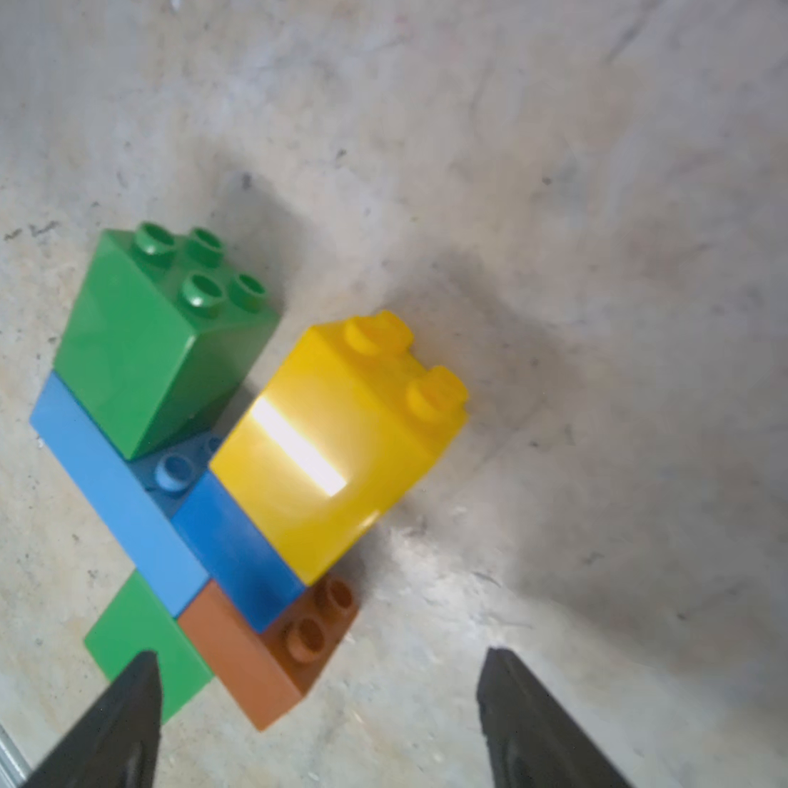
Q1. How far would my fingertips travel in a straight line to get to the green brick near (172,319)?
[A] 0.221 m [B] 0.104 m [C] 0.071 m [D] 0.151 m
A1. [C]

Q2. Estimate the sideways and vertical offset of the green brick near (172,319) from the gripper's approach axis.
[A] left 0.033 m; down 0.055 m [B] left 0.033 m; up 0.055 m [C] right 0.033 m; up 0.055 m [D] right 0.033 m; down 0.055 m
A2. [B]

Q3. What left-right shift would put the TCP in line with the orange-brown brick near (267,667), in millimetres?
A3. left 14 mm

